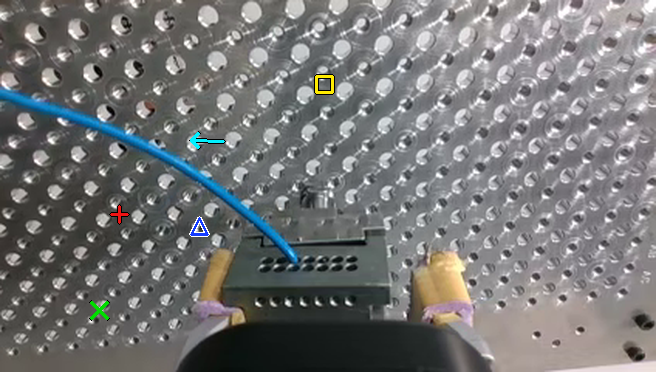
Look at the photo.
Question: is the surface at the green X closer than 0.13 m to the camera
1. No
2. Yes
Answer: 1. No

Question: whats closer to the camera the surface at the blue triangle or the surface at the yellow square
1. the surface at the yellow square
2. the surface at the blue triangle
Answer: 1. the surface at the yellow square

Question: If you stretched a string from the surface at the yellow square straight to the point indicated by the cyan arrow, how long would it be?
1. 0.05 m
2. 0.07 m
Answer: 2. 0.07 m

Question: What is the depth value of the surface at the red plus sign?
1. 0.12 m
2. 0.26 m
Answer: 2. 0.26 m

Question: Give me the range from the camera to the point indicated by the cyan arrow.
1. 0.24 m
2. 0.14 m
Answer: 1. 0.24 m

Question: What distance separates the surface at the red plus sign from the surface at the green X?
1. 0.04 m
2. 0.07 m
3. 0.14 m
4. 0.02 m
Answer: 2. 0.07 m

